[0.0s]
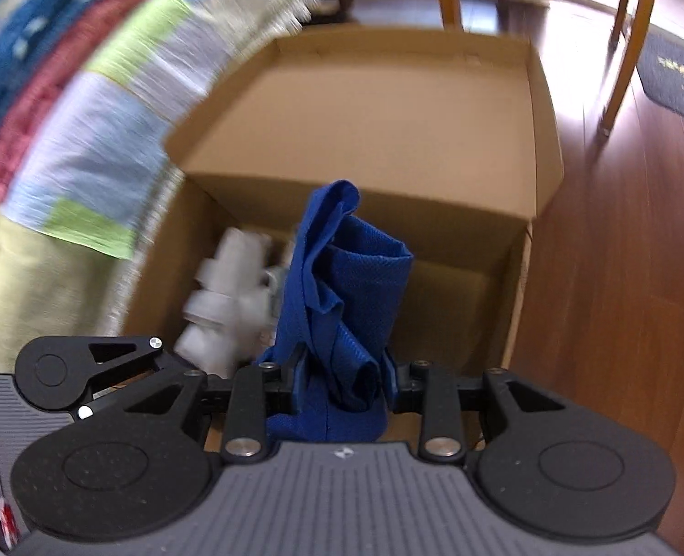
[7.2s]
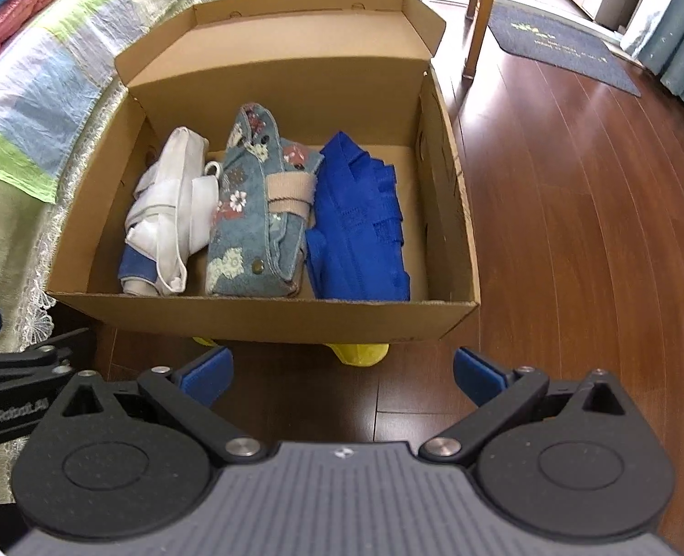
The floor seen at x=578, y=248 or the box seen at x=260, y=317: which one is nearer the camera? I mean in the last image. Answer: the box
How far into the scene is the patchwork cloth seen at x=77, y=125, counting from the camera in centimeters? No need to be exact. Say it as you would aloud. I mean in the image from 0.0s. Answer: thirty-four centimetres
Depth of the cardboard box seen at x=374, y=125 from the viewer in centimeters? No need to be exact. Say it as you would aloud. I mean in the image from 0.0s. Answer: thirty-two centimetres
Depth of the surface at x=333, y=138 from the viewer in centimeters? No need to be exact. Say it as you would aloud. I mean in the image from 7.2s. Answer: thirty-six centimetres
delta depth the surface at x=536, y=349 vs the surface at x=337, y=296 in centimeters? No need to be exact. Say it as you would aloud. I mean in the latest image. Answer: eighteen centimetres
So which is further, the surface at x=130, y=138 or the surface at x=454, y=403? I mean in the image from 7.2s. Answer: the surface at x=454, y=403
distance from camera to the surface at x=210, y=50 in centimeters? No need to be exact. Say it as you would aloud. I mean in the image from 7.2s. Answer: thirty-four centimetres
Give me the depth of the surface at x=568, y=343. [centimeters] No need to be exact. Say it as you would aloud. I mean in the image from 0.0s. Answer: forty-six centimetres
